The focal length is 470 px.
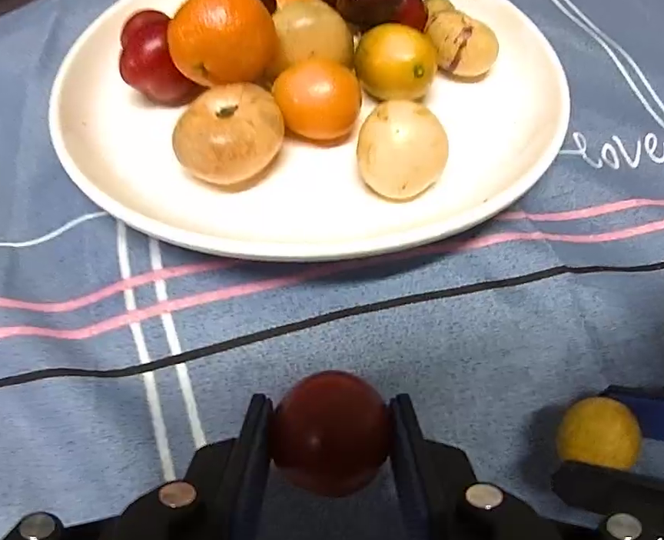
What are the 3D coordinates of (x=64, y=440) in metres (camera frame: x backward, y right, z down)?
(-0.143, -0.097, 0.061)

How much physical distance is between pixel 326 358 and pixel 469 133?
12.7 centimetres

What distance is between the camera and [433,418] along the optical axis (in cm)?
15.6

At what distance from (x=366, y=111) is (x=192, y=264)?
0.110m

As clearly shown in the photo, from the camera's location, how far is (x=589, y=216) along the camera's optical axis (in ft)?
0.648

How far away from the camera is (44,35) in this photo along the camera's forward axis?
0.260 meters

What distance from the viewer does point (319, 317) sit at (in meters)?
0.171

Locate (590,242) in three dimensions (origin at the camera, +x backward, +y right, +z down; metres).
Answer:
(-0.190, 0.116, -0.013)

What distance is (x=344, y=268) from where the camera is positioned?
0.181m

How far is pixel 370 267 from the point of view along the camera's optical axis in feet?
0.594

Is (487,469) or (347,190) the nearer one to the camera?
(487,469)

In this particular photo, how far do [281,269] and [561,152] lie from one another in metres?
0.153

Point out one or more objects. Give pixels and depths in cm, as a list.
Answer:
- dark red round fruit (332, 442): 10.3 cm
- white plate (99, 159): 18.2 cm
- yellow-green citrus (393, 62): 19.2 cm
- yellow fruit (599, 435): 11.2 cm

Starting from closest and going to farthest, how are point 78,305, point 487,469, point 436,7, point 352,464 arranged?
1. point 352,464
2. point 487,469
3. point 78,305
4. point 436,7

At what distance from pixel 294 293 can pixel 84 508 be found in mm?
112

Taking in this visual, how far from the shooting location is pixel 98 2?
0.937 feet

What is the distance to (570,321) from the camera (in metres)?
0.169

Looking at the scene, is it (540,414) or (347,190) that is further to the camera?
(347,190)
